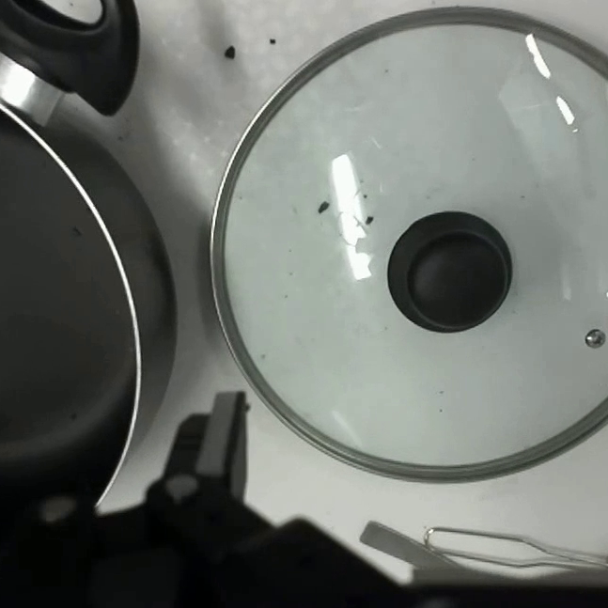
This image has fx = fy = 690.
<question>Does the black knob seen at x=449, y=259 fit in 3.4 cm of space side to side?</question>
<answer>nope</answer>
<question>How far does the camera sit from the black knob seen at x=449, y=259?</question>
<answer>32.9 cm</answer>
